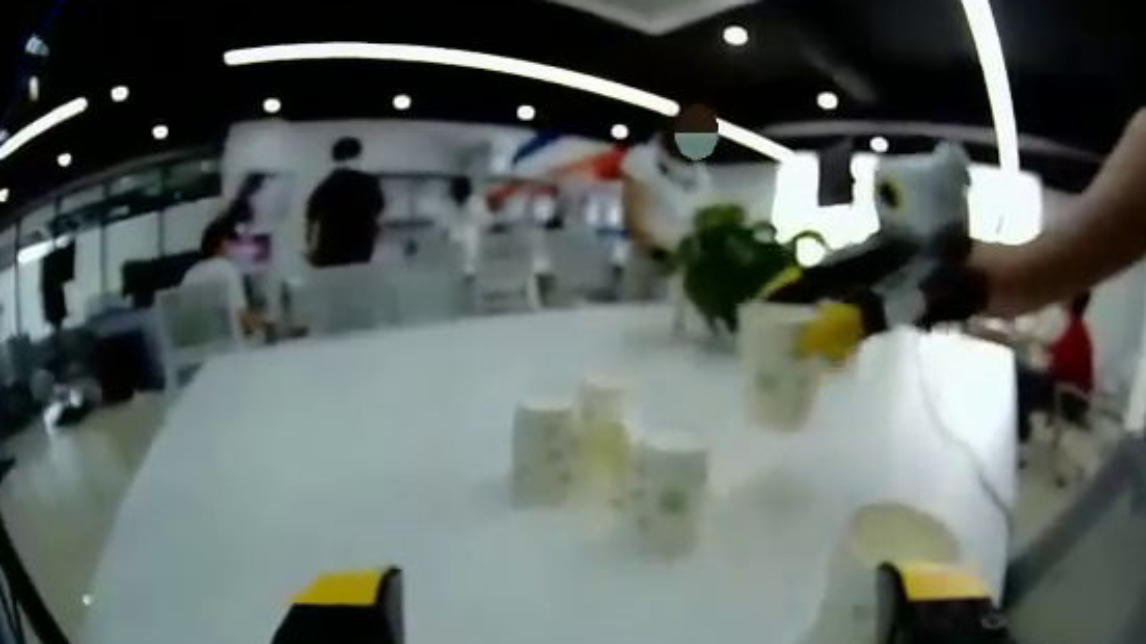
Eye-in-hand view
**Test: the paper cup at (544,451) width greater than 2.2 cm?
a) Yes b) No**
a

**How do the plant and the paper cup at (544,451) compare, which is closer to the camera?
a) the plant b) the paper cup**
b

**How far is it from the paper cup at (544,451) over to the plant at (729,256)?
a) 59.3 cm b) 117.3 cm c) 15.1 cm d) 29.9 cm**
a

